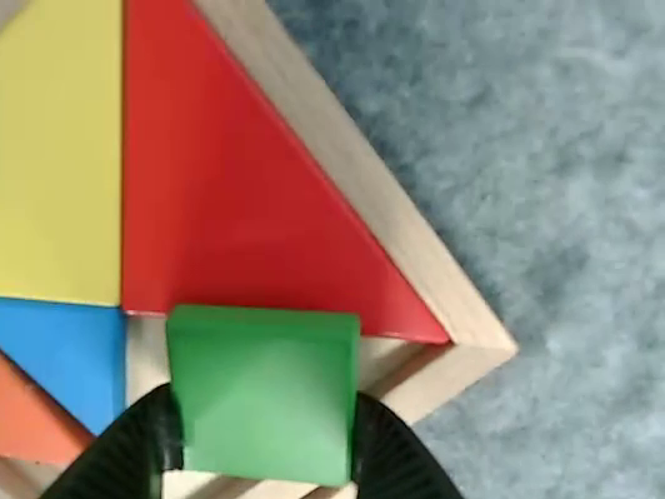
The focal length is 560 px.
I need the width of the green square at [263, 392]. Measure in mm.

Roughly 36 mm

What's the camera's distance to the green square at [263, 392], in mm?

Roughly 108 mm

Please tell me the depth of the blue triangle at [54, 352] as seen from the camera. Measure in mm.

Roughly 118 mm

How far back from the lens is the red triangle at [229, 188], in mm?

Roughly 107 mm

